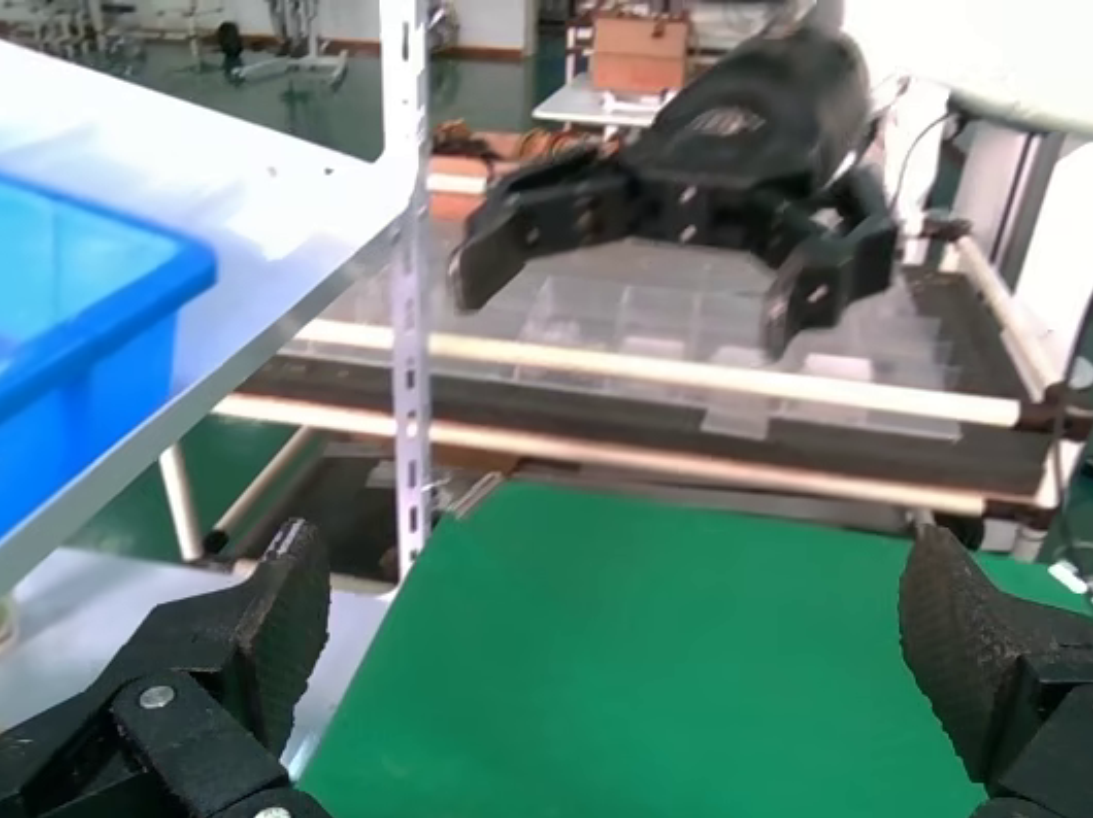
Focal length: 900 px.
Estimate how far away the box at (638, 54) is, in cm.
271.9
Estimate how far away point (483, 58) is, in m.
5.303
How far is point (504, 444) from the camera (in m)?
1.009
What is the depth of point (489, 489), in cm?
80.7
